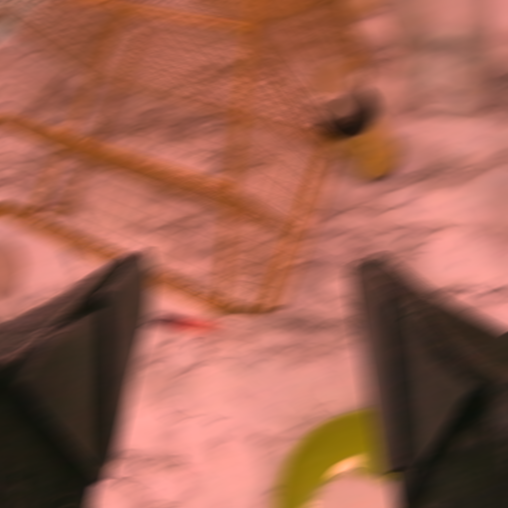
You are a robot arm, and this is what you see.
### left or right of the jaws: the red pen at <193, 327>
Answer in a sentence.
Relative to the end effector, the red pen at <193, 327> falls on the left.

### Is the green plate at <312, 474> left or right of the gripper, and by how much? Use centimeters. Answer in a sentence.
The left/right displacement of the green plate at <312, 474> relative to the tool tip is 3.5 centimeters to the right.

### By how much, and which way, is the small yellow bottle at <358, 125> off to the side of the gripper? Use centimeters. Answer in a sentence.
The lateral offset of the small yellow bottle at <358, 125> from the gripper fingertips is 6.0 centimeters to the right.

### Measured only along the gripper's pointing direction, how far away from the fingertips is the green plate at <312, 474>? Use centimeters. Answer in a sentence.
The axial distance from the jaws to the green plate at <312, 474> is 1.5 centimeters.

